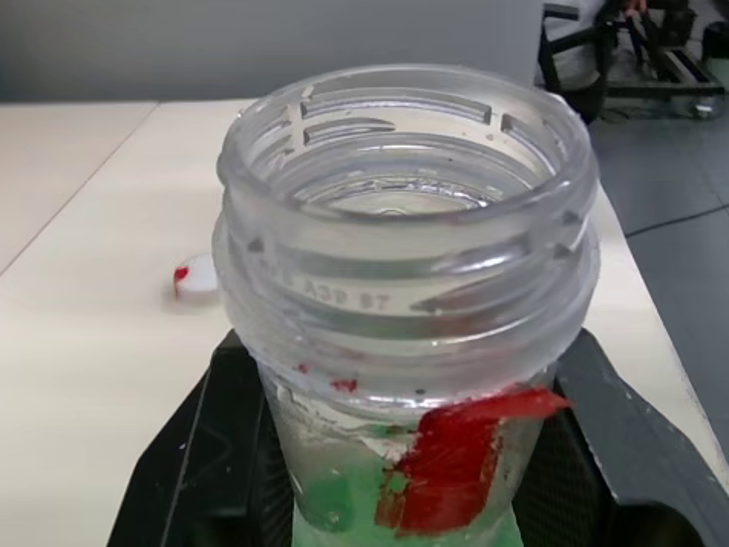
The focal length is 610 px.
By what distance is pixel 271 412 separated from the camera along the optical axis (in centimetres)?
6.8

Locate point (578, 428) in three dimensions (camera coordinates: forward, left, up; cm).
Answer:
(6.3, -2.2, -1.6)

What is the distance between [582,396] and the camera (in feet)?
0.216

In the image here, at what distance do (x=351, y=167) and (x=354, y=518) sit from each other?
0.137 feet

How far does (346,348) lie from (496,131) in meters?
0.032

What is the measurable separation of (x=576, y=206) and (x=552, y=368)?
1.8cm

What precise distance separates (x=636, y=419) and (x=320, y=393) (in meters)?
0.033

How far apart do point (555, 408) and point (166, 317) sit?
283 millimetres

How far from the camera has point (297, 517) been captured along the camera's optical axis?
0.075 m

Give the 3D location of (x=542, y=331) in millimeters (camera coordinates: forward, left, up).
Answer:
(62, -18, -6)

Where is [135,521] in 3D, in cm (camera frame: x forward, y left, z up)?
(5.7, 2.2, -2.4)

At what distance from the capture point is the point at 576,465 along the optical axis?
6.1cm

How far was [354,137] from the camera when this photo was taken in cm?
7.4

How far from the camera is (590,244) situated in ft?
0.210

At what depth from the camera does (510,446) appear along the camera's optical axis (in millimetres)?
65

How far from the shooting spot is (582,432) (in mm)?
62

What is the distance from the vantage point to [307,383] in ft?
0.199
